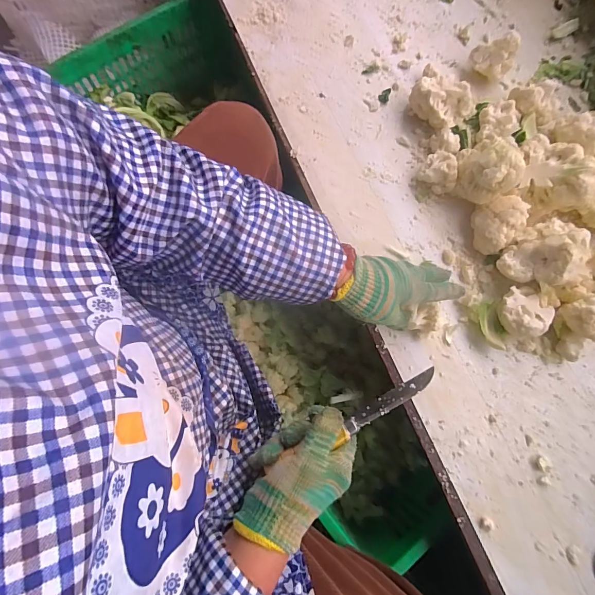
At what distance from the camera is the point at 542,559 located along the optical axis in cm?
41.9

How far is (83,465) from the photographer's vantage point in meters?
0.14

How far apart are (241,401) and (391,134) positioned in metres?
0.46

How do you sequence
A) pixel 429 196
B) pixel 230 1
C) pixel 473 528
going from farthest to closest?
pixel 230 1 → pixel 429 196 → pixel 473 528

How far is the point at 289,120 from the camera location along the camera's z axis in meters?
0.58

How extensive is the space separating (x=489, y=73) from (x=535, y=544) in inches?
26.04

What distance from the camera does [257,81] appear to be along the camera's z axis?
60.8cm

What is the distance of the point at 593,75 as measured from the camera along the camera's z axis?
60.4 cm

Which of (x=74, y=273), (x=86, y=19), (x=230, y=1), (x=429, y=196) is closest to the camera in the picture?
(x=74, y=273)

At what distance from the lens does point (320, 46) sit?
62.1 cm

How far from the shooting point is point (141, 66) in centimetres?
78.4

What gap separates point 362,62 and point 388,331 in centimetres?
45.2

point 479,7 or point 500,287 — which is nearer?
point 500,287

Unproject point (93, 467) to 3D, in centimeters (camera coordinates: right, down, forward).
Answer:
(-7.7, 6.4, 13.9)

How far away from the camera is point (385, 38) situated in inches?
24.55

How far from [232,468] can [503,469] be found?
328 millimetres

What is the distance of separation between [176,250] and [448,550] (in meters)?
0.52

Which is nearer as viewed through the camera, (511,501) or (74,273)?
(74,273)

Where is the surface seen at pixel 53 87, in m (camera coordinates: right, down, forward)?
(-0.137, -0.119, 0.207)

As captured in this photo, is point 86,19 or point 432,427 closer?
point 432,427

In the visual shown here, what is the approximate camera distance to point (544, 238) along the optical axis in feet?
1.53

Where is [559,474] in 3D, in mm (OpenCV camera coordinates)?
(315, 214, 443)

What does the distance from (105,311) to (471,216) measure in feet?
1.62
